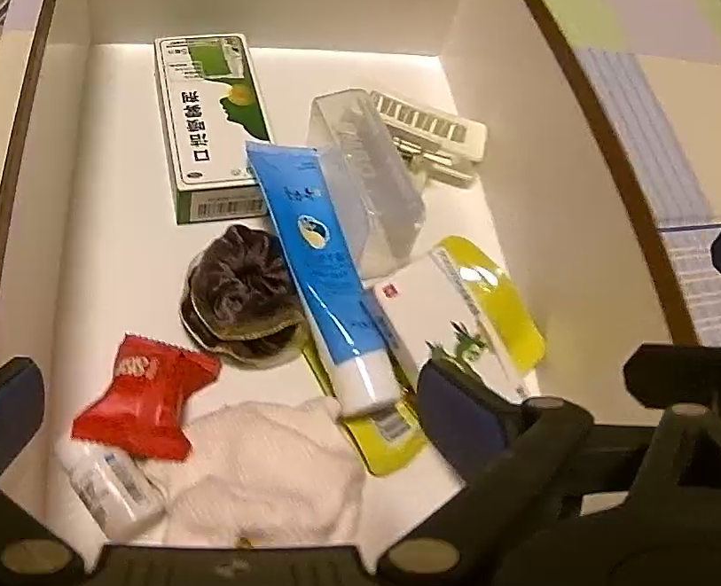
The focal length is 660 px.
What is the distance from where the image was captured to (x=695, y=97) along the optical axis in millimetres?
506

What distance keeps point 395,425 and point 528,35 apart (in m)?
0.208

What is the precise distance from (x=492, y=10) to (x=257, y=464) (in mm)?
283

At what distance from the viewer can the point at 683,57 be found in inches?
21.00

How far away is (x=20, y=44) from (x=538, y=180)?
33.0cm

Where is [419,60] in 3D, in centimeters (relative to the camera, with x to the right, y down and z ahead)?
(4.4, -15.8, 43.6)

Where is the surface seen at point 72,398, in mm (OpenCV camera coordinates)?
(-127, 50, 275)

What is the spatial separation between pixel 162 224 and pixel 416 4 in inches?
8.46

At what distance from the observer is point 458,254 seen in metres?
0.321

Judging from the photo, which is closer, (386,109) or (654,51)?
(386,109)

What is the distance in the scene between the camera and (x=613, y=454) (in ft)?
0.304

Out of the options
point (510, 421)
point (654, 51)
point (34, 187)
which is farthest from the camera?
point (654, 51)

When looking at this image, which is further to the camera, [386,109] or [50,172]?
[386,109]

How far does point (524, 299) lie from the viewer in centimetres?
35.1

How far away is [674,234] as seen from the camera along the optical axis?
1.378 ft

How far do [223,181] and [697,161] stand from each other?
1.208 feet

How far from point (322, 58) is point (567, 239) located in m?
0.208

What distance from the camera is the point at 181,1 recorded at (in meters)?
0.362

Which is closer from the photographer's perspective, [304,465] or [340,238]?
[304,465]

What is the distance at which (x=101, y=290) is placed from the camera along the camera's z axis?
11.94 inches

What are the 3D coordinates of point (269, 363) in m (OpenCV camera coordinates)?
(-0.042, 0.033, 0.308)

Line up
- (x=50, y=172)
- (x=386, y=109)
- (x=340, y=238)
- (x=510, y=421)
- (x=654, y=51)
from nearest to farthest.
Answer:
(x=510, y=421), (x=50, y=172), (x=340, y=238), (x=386, y=109), (x=654, y=51)

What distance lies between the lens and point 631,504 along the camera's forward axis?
7.3 centimetres
